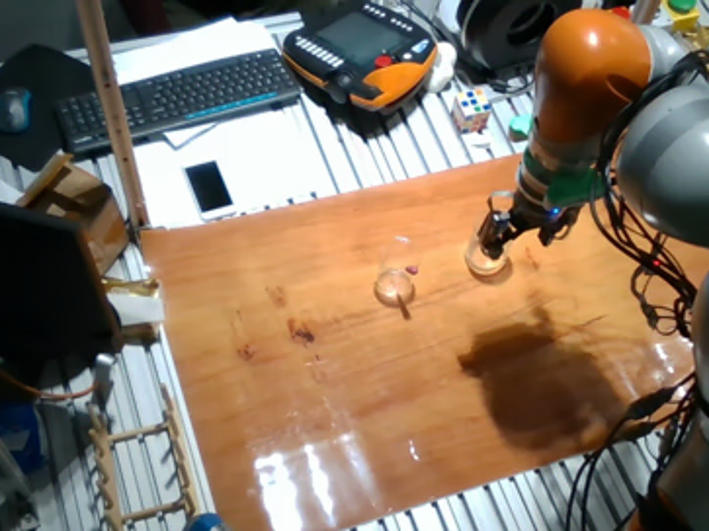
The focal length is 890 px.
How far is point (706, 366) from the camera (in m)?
0.771
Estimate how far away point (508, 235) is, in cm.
126.8
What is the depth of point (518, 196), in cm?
121.5
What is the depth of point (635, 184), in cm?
88.1
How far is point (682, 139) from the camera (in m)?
0.835
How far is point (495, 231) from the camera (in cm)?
124.6
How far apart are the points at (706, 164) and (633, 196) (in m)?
0.088
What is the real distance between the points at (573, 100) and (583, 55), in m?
0.050
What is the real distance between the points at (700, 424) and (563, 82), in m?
0.397
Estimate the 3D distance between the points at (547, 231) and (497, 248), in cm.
9.3
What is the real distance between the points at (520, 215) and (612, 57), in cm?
32.1
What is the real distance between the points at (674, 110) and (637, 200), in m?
0.091
